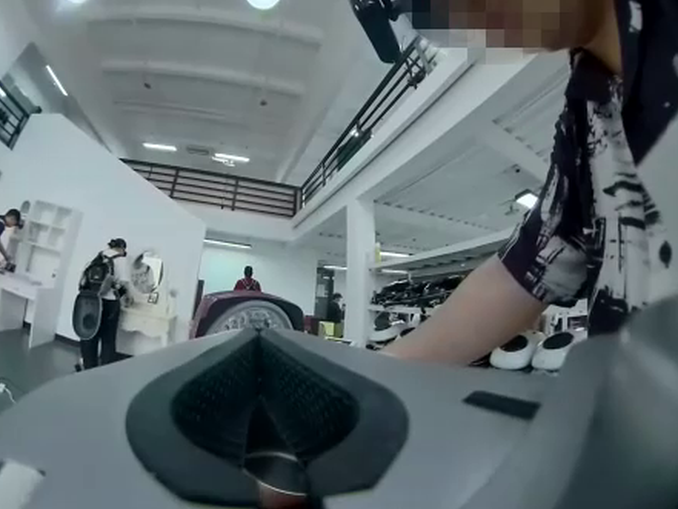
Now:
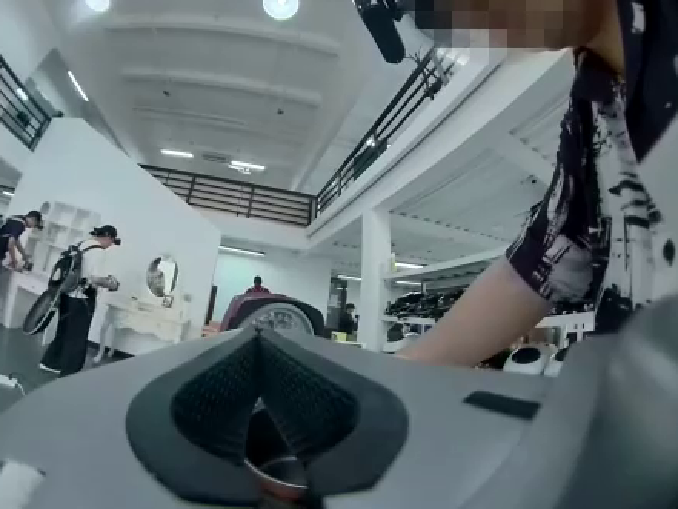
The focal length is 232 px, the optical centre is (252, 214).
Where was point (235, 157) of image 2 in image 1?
[219, 149]
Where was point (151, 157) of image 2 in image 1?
[133, 151]
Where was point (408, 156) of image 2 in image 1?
[391, 145]
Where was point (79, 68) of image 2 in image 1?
[57, 62]
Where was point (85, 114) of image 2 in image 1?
[64, 109]
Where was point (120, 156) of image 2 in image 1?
[102, 151]
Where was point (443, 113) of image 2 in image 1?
[426, 102]
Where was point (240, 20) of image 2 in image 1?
[222, 10]
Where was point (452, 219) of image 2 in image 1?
[436, 207]
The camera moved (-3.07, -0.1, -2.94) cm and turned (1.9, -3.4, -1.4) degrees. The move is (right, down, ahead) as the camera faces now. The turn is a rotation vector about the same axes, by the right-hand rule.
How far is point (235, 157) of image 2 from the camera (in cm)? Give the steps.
Same point in image 1: (219, 149)
Lens distortion: small
Corrected for the turn = (219, 149) rotated by (-1.9, 3.4, 1.4) degrees = (235, 157)
Shift in x = 235 - 235 = 0 px, too small to triangulate
Estimated depth: about 839.5 cm
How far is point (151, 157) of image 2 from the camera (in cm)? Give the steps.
Same point in image 1: (133, 151)
Lens distortion: too large to triangulate
Estimated depth: about 865.2 cm
